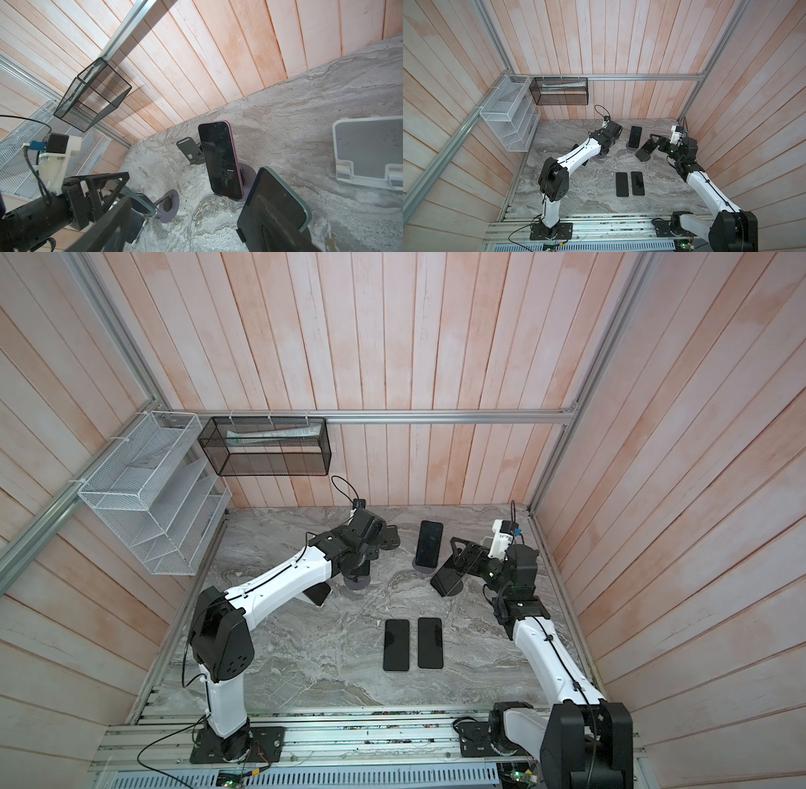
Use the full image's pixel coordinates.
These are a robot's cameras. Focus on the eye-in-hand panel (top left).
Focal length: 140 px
Which way should the end effector shift to line up with the green-cased phone at 272,207, left or right? Tell me briefly.
Answer:
Right, as far as I can tell.
Depth estimate for the green-cased phone at 272,207, please. Answer in centimetres. Tell me briefly.
Answer:
Maybe 7.6 cm.
